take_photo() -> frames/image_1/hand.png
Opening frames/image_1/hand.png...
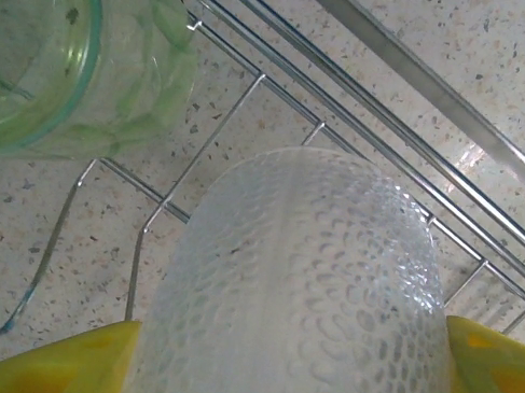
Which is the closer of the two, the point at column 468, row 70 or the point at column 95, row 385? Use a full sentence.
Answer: Between the point at column 95, row 385 and the point at column 468, row 70, the nearer to the camera turns out to be the point at column 95, row 385.
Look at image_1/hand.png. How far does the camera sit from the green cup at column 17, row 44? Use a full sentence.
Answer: The green cup at column 17, row 44 appears at a camera distance of 3.2 inches.
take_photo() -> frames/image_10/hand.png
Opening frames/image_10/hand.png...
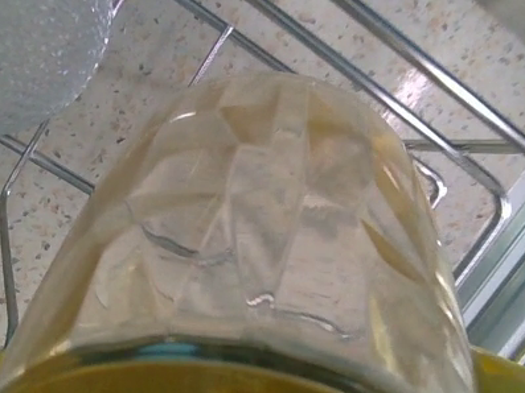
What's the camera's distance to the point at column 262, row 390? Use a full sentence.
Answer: The point at column 262, row 390 has a depth from the camera of 2.1 inches.
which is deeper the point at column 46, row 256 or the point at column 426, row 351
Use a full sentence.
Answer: Of the point at column 46, row 256 and the point at column 426, row 351, the one with the larger depth is the point at column 46, row 256.
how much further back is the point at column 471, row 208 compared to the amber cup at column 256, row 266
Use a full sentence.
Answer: Along the optical axis, the point at column 471, row 208 lies beyond the amber cup at column 256, row 266 by 5.8 inches.
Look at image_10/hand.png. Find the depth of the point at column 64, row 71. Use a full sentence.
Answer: The point at column 64, row 71 is at a depth of 4.4 inches.
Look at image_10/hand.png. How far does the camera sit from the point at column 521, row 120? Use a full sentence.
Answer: Measured from the camera, the point at column 521, row 120 is 8.1 inches away.
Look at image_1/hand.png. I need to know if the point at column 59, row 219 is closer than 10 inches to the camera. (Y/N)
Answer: Y
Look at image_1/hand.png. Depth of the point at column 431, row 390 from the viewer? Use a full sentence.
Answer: The camera sees the point at column 431, row 390 at a depth of 2.6 inches.
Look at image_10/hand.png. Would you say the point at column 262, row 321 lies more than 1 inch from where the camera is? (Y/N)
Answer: Y
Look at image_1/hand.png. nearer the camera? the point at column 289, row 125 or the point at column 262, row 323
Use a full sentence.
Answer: Comparing the point at column 289, row 125 and the point at column 262, row 323, the smaller distance from the camera belongs to the point at column 262, row 323.
